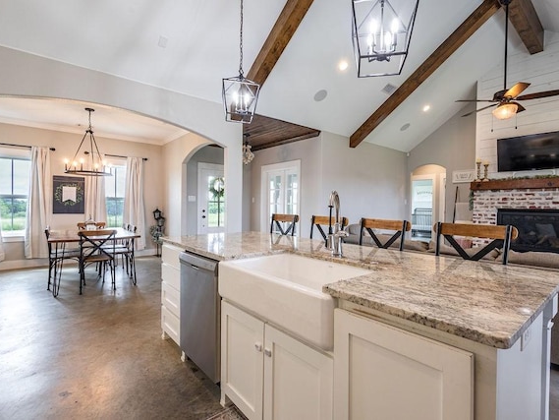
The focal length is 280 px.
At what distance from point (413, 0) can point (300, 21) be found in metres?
1.65

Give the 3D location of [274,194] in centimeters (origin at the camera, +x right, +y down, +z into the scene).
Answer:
(-10, -37, 664)

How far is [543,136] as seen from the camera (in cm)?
473

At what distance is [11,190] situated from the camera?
562 centimetres

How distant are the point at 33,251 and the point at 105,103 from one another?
13.6 feet

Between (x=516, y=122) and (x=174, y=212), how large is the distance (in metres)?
7.15

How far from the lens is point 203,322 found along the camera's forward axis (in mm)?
1973

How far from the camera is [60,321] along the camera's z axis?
3.21 meters

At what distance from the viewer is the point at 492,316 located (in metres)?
0.82

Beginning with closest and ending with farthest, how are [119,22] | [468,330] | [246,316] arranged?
1. [468,330]
2. [246,316]
3. [119,22]

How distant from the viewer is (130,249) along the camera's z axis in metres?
5.19

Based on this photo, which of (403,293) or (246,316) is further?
(246,316)

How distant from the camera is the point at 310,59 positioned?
3898 millimetres

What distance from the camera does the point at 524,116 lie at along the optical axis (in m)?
5.02

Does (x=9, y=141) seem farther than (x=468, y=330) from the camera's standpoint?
Yes

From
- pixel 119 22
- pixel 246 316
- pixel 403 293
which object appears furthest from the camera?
pixel 119 22

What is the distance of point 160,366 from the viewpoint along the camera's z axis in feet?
7.68

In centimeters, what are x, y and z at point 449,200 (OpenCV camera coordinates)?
(403, -23, 656)

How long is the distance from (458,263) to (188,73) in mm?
3532

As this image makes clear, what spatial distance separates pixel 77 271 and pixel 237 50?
4.85 m

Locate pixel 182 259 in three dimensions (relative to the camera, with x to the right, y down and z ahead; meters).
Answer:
(-0.74, 0.38, 2.22)

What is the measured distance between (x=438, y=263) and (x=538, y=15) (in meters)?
5.54
